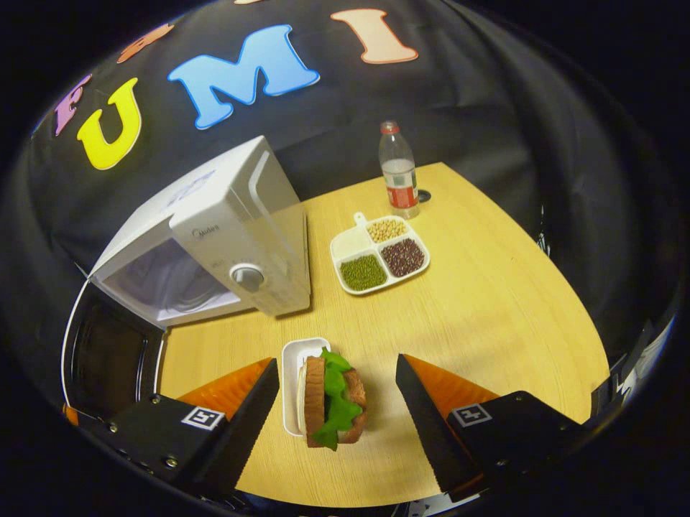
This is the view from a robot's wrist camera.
The estimated depth of the microwave oven @ (211, 244) from the camera is 226 millimetres.
In the depth comparison of pixel (448, 240) and the sandwich @ (330, 398), the closer one is the sandwich @ (330, 398).
Measured in 3D, the distance from the microwave oven @ (211, 244) to the sandwich @ (330, 398) is 216 millimetres.
